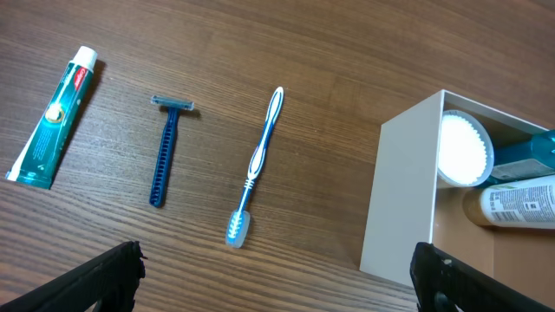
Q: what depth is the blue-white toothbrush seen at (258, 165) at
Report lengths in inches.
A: It's about 11.9 in away.
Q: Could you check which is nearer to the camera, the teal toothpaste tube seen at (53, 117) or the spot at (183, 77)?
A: Pretty sure it's the teal toothpaste tube seen at (53, 117).
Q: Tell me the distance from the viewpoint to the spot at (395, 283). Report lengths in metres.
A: Estimated at 0.319 m.
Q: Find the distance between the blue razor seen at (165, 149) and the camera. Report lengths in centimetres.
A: 28.8 cm or so.
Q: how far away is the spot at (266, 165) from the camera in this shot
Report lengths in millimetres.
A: The depth is 317 mm.
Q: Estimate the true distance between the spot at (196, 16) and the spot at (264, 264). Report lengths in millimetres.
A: roughly 300 mm
